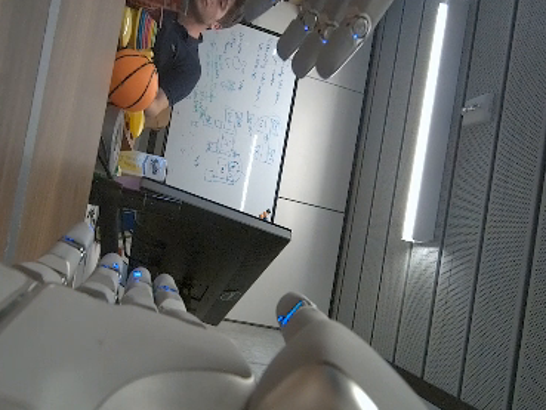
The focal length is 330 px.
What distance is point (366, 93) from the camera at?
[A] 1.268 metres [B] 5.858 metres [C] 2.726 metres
[C] 2.726 metres
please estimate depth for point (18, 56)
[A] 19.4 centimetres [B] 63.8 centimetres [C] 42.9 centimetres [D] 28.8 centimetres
[A] 19.4 centimetres
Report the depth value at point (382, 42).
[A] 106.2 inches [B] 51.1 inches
[A] 106.2 inches
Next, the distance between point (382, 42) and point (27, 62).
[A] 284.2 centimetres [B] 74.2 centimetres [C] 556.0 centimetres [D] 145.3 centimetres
[A] 284.2 centimetres
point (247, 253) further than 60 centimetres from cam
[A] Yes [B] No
[A] Yes
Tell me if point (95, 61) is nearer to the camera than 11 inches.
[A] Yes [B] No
[B] No
